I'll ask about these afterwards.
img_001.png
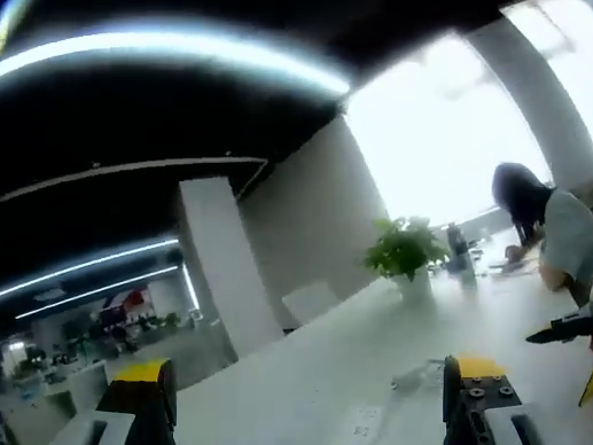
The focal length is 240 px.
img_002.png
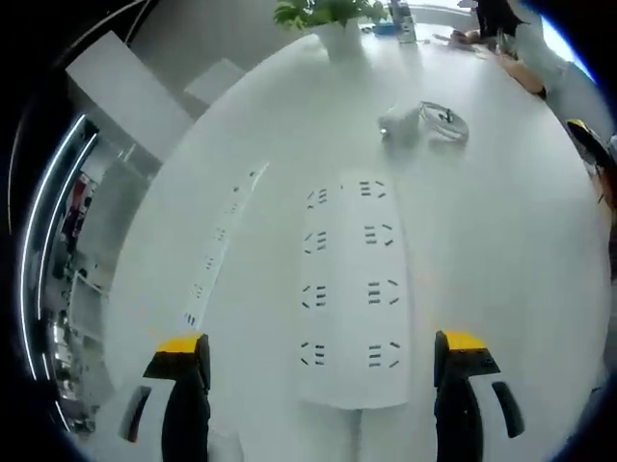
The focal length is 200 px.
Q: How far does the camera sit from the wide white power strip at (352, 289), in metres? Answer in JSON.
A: {"result_m": 0.14}
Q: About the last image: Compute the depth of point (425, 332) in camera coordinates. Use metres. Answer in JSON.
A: {"result_m": 0.14}
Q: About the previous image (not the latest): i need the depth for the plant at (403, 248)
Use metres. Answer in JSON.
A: {"result_m": 0.87}
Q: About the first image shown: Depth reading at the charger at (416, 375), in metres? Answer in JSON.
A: {"result_m": 0.36}
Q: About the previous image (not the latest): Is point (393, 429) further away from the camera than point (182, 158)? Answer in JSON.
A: {"result": false}
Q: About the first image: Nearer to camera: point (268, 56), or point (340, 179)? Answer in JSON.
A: {"result": "point (268, 56)"}
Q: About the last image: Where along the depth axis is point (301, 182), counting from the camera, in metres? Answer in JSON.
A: {"result_m": 0.23}
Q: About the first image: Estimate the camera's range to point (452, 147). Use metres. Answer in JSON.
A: {"result_m": 1.84}
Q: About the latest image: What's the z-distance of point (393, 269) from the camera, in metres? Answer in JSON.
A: {"result_m": 0.14}
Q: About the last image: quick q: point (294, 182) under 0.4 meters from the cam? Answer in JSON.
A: {"result": true}
